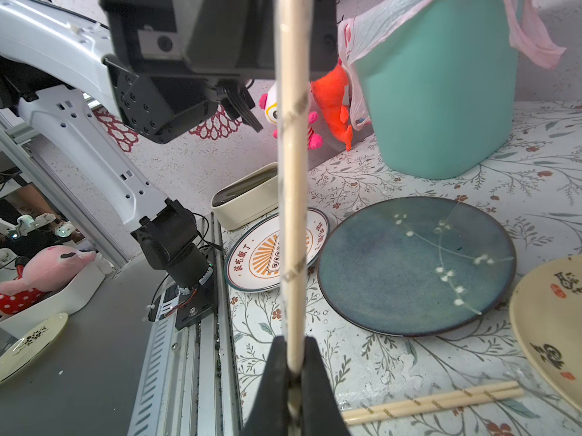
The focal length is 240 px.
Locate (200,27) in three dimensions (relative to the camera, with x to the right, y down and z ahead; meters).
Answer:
(-0.030, -0.059, 0.080)

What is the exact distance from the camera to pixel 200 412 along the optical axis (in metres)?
0.275

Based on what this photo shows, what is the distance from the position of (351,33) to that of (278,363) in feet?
1.439

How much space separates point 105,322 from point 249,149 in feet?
1.673

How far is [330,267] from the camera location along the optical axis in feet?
1.083

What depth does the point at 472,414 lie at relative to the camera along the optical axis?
0.598 ft

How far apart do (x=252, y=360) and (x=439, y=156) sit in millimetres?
396

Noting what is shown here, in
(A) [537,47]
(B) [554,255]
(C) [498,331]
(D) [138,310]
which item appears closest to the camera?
(C) [498,331]

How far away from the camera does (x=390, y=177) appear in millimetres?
493

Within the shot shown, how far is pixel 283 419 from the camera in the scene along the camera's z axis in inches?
2.45

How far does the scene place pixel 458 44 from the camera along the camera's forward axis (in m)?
0.301

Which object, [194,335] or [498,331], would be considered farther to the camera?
[194,335]

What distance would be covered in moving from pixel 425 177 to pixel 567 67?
0.356 meters

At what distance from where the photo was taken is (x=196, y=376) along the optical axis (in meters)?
0.316

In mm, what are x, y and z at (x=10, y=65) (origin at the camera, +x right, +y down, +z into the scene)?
(-318, -162, 278)

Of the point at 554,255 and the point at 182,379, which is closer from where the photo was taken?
the point at 554,255

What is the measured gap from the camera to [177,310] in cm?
43.0
